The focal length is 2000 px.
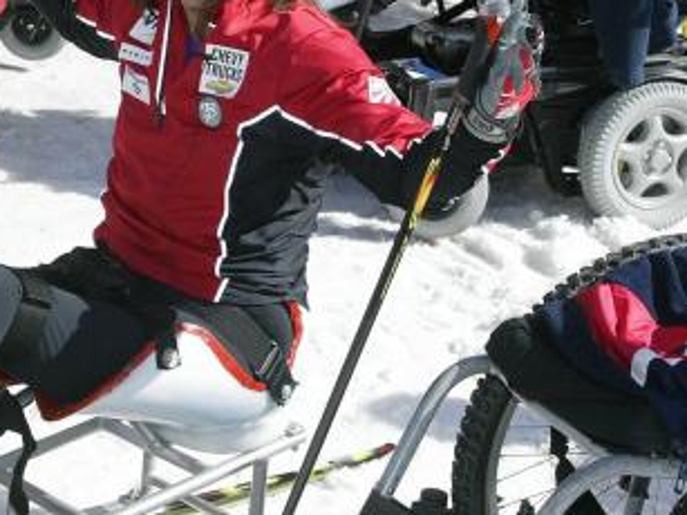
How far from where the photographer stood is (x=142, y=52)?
3.62 m

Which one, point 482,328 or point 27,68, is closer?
point 482,328

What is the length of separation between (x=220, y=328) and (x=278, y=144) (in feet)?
1.12

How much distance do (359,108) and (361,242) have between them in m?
2.22

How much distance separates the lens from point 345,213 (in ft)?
19.0

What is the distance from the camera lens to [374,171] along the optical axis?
10.9 ft

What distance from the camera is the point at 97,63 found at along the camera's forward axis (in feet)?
22.8

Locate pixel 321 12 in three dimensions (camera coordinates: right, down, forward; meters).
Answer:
(-0.04, -0.44, 3.59)

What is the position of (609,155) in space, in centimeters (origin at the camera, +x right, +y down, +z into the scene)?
(75, -29, 577)

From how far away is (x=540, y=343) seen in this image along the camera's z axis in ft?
11.1

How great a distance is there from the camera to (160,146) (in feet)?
11.8

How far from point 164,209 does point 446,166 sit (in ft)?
2.11

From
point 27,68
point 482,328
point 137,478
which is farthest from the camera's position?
point 27,68

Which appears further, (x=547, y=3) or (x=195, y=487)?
(x=547, y=3)

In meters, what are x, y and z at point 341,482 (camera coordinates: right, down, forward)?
(-0.01, 0.46, 4.18)

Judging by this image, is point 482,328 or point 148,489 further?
point 482,328

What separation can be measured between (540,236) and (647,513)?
1619 mm

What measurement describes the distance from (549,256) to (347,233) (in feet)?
1.84

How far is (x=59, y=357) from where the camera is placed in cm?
343

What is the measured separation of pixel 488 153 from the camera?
3.17 m

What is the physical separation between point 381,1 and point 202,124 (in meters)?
2.78

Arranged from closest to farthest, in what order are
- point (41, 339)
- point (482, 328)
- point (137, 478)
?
point (41, 339), point (137, 478), point (482, 328)

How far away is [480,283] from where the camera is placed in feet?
17.5
